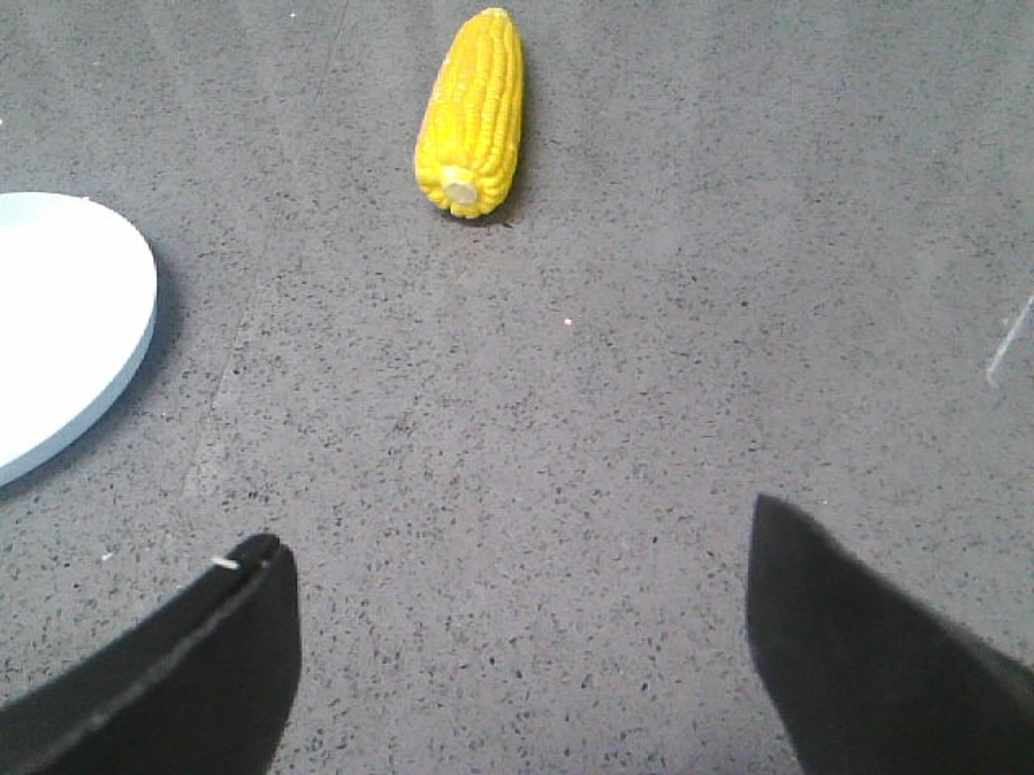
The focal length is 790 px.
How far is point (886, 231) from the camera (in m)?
0.40
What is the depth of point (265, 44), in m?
0.54
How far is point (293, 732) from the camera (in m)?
0.26
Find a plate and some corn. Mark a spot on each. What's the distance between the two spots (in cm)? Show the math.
Plate: at (76, 265), depth ~ 39.9 cm
Corn: at (464, 160), depth ~ 39.0 cm
Difference in the image plane ~ 20.0 cm
Depth difference = 39.9 - 39.0 = 0.9 cm
Straight-line distance = sqrt(difference in the image plane**2 + depth difference**2) = sqrt(20.0**2 + 0.9**2) = 20.0 cm
